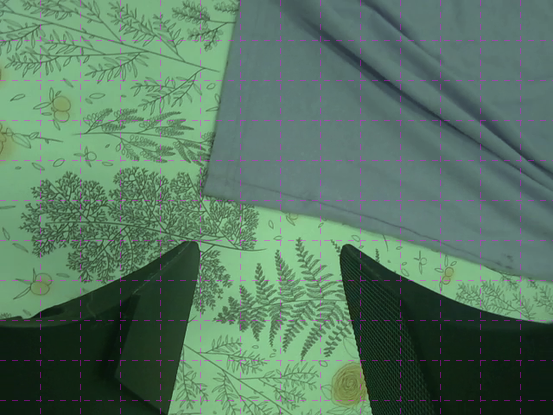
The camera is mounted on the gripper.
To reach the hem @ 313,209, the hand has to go right.
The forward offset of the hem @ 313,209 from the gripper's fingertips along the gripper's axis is 4 inches.
